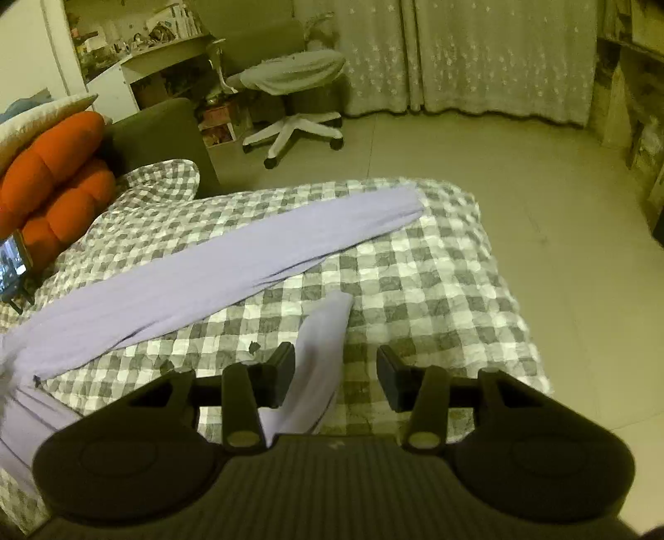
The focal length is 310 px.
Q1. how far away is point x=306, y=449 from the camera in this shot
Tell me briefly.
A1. Point x=306, y=449 sits about 5.6 cm away.

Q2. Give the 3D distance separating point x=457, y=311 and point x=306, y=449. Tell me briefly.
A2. About 19.9 cm apart.

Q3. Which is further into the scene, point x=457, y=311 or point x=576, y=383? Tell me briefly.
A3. Point x=576, y=383, by depth.

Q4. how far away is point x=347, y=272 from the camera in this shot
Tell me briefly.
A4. Its depth is about 27.3 cm.

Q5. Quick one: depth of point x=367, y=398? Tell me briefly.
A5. Somewhere near 19.3 cm.

